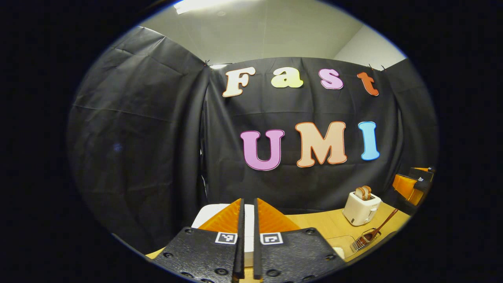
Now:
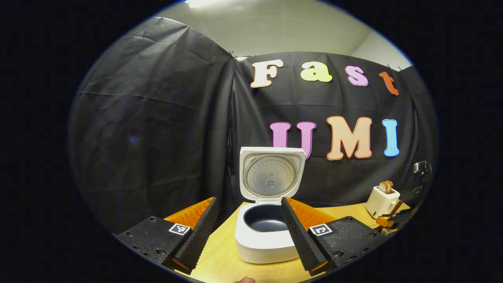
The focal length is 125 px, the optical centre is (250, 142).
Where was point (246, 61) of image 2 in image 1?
[222, 70]
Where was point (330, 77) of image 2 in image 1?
[301, 82]
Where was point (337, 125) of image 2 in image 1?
[306, 132]
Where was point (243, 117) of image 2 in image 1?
[213, 127]
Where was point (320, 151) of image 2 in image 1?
[291, 159]
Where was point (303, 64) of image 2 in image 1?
[275, 70]
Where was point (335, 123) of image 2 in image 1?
[304, 129]
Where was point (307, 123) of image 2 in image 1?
[275, 131]
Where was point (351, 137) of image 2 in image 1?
[322, 143]
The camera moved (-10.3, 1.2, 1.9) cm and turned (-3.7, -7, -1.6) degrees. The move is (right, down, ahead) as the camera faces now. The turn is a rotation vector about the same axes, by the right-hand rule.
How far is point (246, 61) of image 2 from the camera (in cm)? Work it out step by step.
Match in image 1: (222, 70)
Lens distortion: too large to triangulate
Depth ~ 97.5 cm
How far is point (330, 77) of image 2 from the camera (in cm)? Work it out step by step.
Match in image 1: (301, 82)
Lens distortion: too large to triangulate
Depth ~ 64.1 cm
